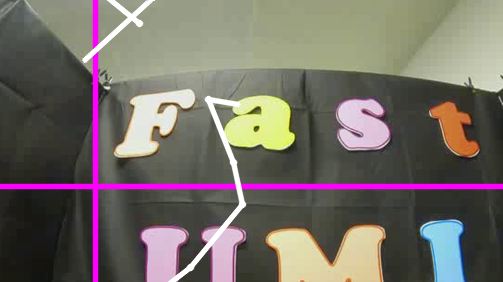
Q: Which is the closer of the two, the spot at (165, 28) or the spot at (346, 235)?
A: The spot at (346, 235)
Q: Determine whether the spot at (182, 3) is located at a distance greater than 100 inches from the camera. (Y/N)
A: N
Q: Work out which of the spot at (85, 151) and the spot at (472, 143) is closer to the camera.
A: The spot at (472, 143)
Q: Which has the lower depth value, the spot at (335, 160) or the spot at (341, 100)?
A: The spot at (335, 160)
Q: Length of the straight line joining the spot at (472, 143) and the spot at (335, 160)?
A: 19.9 inches
